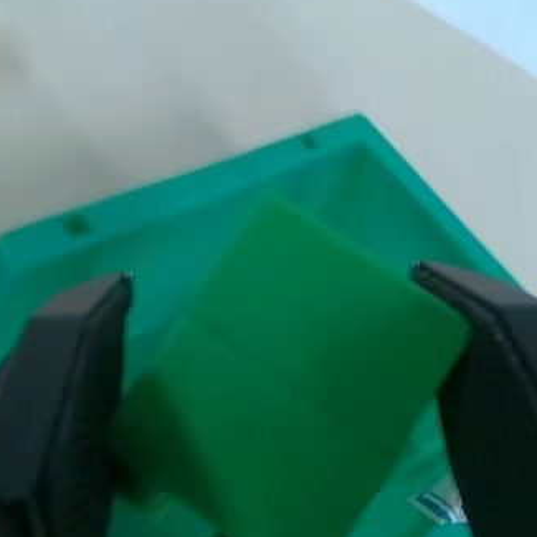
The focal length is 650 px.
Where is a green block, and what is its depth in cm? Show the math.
Pixel: (288, 385)
Endpoints: (202, 513), (376, 261)
Size in the image = √((376 − 202)² + (513 − 261)²) = 306 px
True size ≈ 3.9 cm
Distance = focal length × true size ÷ size in the image = 650 × 3.9 ÷ 306 = 8.3 cm
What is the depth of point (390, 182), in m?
0.250
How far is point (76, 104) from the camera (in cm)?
30.9
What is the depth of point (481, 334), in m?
0.080
